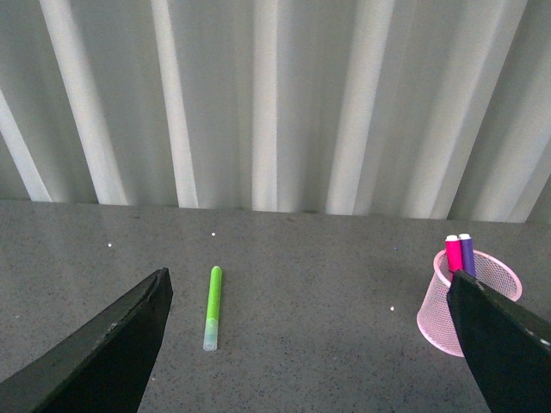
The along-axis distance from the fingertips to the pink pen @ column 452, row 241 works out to 9.2 in.
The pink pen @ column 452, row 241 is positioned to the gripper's right.
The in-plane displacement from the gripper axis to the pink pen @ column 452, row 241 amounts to 7.4 in right and 5.8 in down.
